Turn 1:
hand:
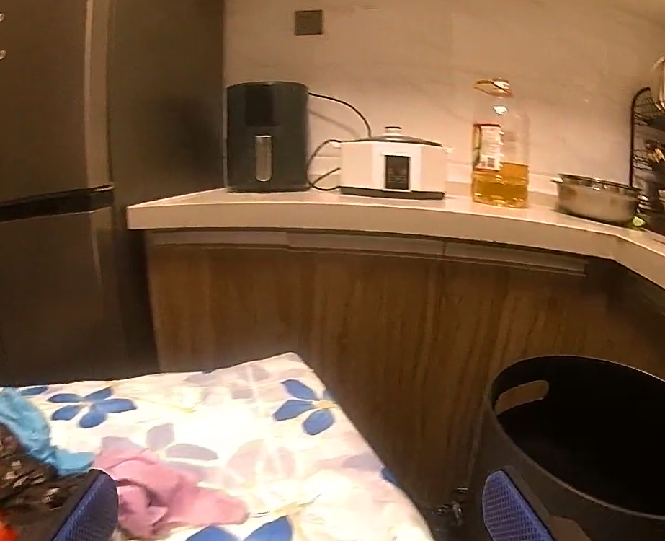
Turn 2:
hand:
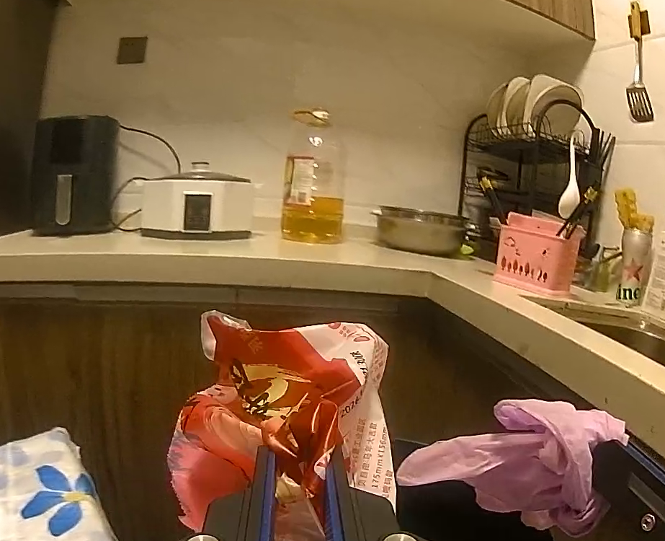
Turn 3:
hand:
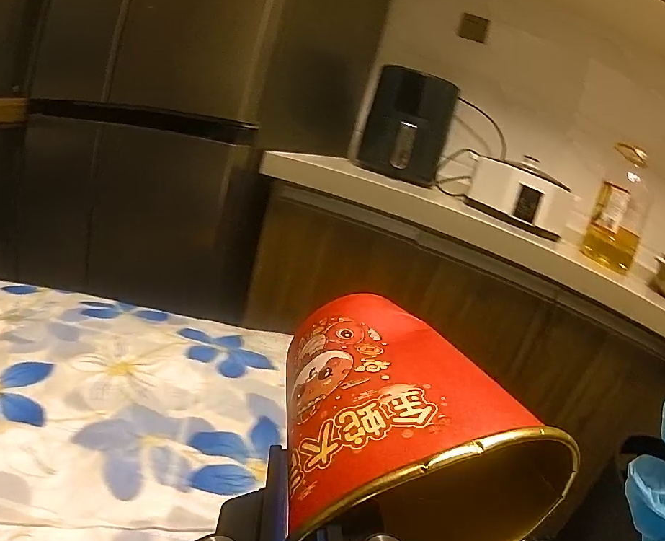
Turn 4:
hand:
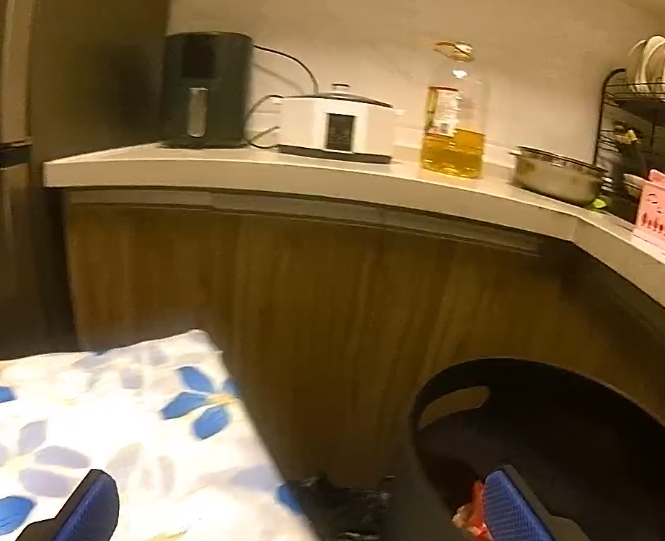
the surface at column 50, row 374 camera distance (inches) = 14
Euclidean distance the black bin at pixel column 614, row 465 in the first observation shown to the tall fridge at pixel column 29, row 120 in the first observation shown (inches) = 43
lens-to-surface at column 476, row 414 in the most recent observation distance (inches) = 13
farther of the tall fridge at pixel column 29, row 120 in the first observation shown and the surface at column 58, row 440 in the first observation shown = tall fridge at pixel column 29, row 120 in the first observation shown
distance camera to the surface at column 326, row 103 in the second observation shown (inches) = 50
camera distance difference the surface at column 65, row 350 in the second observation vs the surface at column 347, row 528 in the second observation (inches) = 24
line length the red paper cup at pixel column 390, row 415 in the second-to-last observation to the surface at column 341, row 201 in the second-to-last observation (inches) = 32
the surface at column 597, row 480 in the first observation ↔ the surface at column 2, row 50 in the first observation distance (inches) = 49
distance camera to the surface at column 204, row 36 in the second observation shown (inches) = 46
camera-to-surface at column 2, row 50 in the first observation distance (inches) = 27
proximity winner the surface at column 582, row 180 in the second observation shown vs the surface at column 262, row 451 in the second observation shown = surface at column 262, row 451 in the second observation shown
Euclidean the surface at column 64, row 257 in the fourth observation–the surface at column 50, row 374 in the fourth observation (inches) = 22
